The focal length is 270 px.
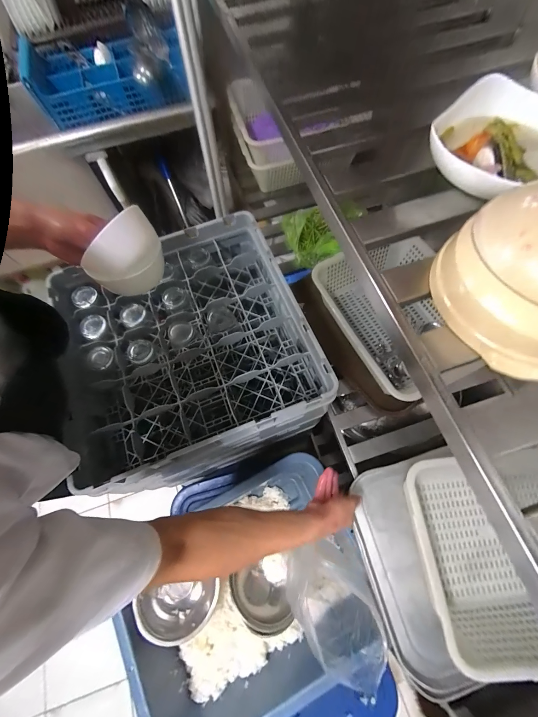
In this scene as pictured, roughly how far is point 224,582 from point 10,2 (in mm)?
1592

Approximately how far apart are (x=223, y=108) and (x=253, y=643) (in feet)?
5.01

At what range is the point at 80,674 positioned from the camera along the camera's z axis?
1.05 metres

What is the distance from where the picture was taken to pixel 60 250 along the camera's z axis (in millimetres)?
387

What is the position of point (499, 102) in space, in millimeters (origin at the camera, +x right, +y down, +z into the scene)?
(264, -292, 326)

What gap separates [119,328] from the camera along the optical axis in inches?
24.66

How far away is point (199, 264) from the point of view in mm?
674

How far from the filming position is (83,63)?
2.558 ft

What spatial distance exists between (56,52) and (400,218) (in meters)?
1.08

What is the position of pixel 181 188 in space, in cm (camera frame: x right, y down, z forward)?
(-42.6, -82.0, 135.9)

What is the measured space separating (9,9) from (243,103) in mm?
643

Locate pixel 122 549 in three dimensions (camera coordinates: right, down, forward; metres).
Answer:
(-0.137, 0.179, 0.246)

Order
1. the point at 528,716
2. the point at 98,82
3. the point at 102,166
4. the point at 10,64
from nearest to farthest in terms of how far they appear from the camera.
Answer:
the point at 528,716 < the point at 98,82 < the point at 102,166 < the point at 10,64

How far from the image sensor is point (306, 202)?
0.95m

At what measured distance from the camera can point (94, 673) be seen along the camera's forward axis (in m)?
1.05

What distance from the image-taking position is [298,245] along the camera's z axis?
0.87 m

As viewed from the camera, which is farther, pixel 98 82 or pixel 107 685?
pixel 107 685

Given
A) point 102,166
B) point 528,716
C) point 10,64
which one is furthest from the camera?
point 10,64

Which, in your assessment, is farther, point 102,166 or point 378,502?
point 102,166

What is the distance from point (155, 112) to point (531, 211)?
0.95 metres

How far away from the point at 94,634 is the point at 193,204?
2.10 metres

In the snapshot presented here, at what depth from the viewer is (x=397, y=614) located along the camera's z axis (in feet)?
1.59

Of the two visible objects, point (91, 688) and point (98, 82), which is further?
point (91, 688)
